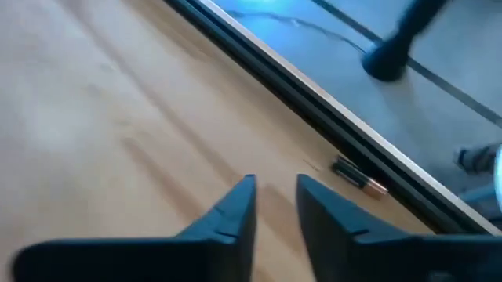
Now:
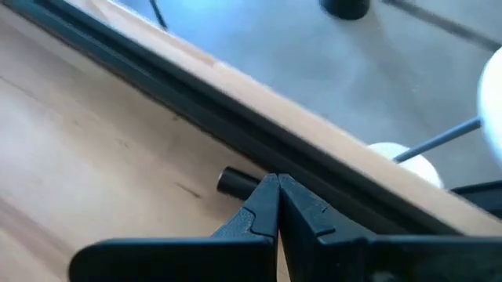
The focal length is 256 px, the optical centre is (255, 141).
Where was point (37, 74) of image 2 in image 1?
[228, 83]
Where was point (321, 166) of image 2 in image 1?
[393, 166]
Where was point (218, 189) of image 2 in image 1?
[330, 169]
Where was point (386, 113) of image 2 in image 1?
hidden
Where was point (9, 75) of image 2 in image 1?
[213, 81]
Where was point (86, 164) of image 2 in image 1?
[254, 138]
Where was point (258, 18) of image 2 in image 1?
[306, 66]
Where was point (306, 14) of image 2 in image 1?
[348, 71]
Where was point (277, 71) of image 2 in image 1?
hidden
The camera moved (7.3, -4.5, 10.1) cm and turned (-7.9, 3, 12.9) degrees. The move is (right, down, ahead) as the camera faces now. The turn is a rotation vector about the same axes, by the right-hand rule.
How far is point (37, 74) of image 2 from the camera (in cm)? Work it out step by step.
In image 1: (228, 83)
Lens distortion: small
With the camera's turn undone = (228, 83) rotated by (7.9, -3, -12.9) degrees = (196, 54)
Disparity in x = 196 - 37 = 159 px
Pixels from centre = 196 - 255 = -59 px
Depth = (focal length × move right - pixels from centre × move ahead) / disparity = (256 × 7.3 - (-59) × 10.1) / 159 = (1868.8 - (-595.9)) / 159 = 2464.7 / 159 = 15.5 cm
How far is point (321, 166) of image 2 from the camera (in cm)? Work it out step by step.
In image 1: (393, 166)
Lens distortion: small
With the camera's turn undone = (393, 166) rotated by (7.9, -3, -12.9) degrees = (375, 101)
Disparity in y = 101 - 166 = -65 px
Pixels from centre = 101 - 141 = -40 px
Depth = (focal length × move down - pixels from centre × move ahead) / disparity = (256 × (-4.5) - (-40) × 10.1) / (-65) = (-1152 - (-404)) / (-65) = -748 / (-65) = 11.5 cm
